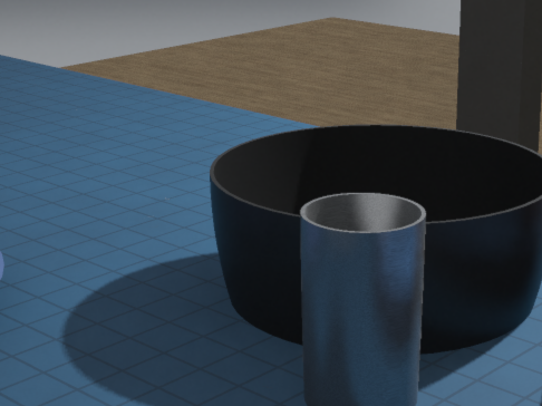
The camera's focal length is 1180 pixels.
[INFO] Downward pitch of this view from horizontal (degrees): 18 deg
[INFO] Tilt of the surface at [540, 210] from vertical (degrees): 1 deg
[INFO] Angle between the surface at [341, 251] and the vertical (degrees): 0 deg
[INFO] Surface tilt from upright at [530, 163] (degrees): 1 deg
